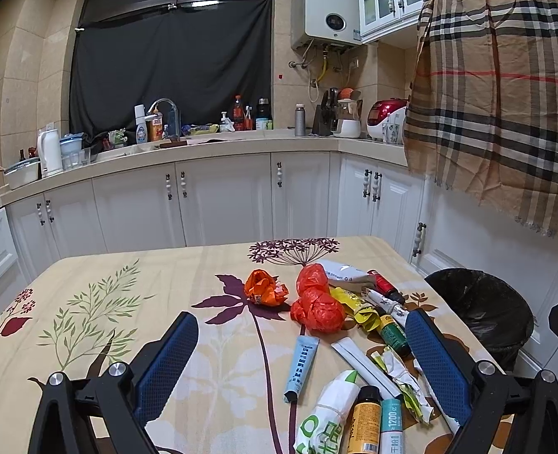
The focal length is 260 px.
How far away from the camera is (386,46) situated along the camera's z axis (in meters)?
1.218

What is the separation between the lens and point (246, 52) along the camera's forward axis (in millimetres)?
1452

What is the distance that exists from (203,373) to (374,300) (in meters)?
0.223

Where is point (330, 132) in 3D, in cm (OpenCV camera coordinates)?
(30.7, -58.6, 149.0)

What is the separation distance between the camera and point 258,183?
1192 millimetres

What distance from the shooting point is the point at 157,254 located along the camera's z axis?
475mm

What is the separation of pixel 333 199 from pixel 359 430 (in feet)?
4.041

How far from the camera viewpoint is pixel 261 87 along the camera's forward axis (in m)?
1.573

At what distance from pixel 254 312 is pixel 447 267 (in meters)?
0.623

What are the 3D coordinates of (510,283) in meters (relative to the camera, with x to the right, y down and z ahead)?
(0.552, 0.128, 0.417)

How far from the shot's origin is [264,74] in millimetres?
1539

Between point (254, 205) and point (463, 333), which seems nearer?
point (463, 333)

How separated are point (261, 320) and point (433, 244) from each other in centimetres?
64.5

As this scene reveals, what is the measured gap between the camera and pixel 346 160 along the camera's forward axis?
3.870 feet

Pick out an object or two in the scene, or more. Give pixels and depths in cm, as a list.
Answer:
- tube (389, 447): 12.6 cm

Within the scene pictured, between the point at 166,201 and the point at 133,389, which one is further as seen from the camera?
the point at 166,201

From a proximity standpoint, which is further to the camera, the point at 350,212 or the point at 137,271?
the point at 350,212

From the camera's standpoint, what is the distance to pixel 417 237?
73.4 cm
